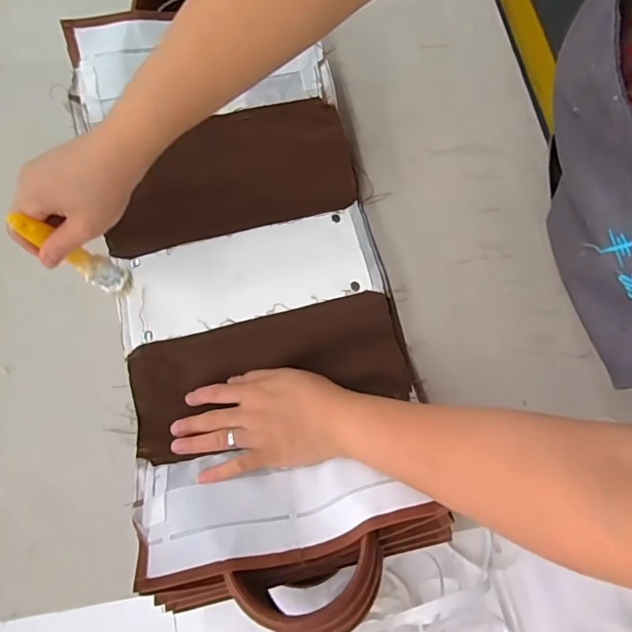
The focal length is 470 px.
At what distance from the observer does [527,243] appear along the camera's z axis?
1.567 feet

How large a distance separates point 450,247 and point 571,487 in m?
0.29

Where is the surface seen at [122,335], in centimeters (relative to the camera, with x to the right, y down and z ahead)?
(-18.3, 1.8, 43.9)

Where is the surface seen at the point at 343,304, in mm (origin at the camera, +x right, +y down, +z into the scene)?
(26, -11, 437)

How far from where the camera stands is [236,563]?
329mm

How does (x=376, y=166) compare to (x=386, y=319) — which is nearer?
(x=386, y=319)

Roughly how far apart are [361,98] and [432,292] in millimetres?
226

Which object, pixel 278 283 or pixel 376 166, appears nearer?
pixel 278 283

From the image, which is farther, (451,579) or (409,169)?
(409,169)

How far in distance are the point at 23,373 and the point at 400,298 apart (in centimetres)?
37.3

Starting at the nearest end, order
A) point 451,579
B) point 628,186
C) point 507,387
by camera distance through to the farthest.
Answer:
point 628,186 < point 451,579 < point 507,387

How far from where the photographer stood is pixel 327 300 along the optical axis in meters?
0.44

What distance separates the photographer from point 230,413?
399 mm

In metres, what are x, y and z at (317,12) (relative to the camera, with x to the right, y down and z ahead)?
(0.001, -0.181, 0.275)

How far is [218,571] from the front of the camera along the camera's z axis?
0.32m

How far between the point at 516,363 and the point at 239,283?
0.911 ft

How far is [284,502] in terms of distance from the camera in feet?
1.22

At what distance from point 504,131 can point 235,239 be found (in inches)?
12.07

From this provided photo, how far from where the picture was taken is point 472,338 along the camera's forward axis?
46.7 cm

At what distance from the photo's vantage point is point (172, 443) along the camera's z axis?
1.318 ft

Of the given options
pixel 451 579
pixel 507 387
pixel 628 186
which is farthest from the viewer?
pixel 507 387

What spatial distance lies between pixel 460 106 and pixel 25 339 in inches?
20.12

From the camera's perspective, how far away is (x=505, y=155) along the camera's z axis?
49.1cm
